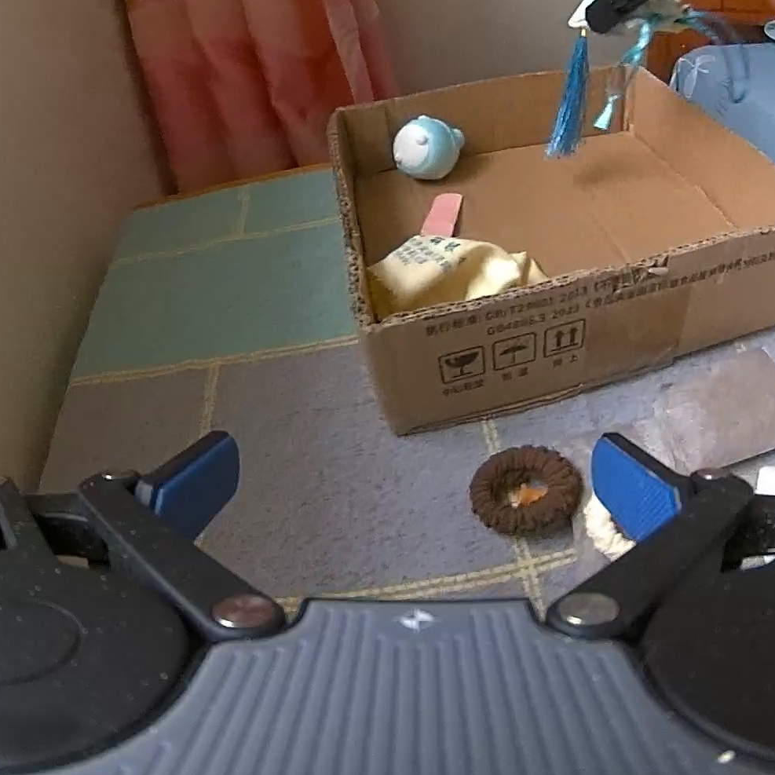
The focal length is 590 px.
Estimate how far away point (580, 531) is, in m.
0.23
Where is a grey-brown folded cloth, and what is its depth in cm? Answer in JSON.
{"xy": [728, 410], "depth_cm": 25.0}
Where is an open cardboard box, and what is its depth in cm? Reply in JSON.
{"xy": [588, 323], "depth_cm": 25.9}
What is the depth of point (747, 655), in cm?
4.7
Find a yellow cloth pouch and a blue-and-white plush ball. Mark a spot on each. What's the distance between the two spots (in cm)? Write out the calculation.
Yellow cloth pouch: at (454, 272), depth ≈ 29.9 cm
Blue-and-white plush ball: at (424, 148), depth ≈ 40.7 cm
Offset in the image plane ≈ 9.5 cm
Depth offset = 40.7 - 29.9 = 10.8 cm
Distance = √(offset in the image plane² + depth offset²) = √(9.5² + 10.8²) = 14.4 cm
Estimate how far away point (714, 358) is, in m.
0.30
